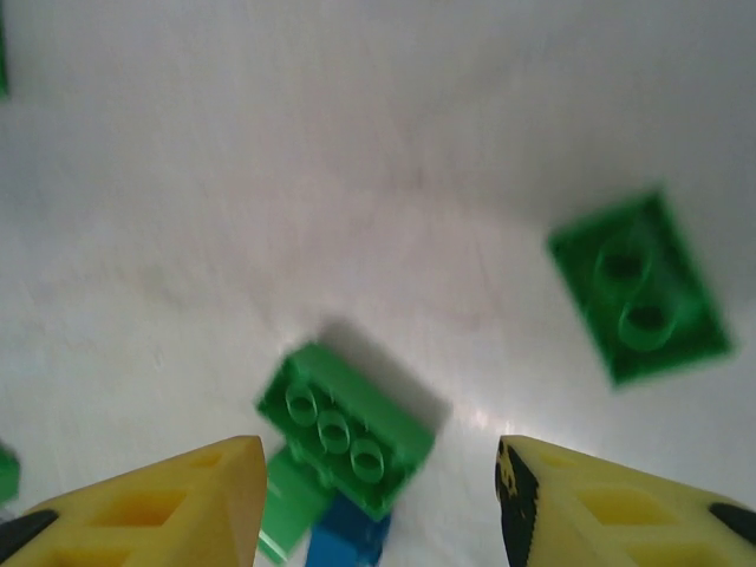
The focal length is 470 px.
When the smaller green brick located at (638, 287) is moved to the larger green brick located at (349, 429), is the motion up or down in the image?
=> down
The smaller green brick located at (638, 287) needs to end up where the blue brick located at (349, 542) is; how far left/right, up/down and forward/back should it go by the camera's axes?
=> 81 millimetres left, 96 millimetres down, 48 millimetres forward
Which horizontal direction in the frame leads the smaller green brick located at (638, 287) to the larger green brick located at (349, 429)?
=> left
